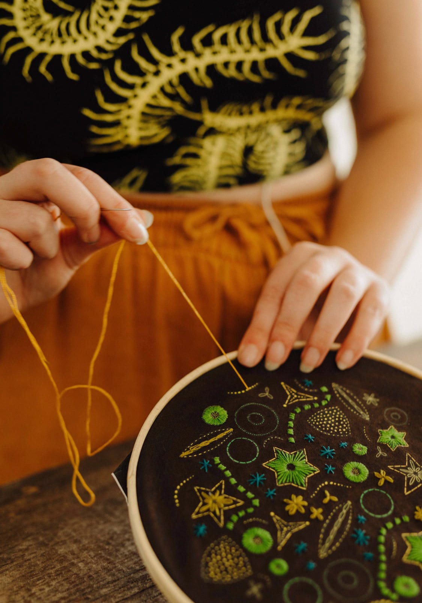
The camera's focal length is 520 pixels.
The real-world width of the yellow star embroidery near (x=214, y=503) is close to 3 cm.
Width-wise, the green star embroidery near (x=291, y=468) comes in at 3 cm.
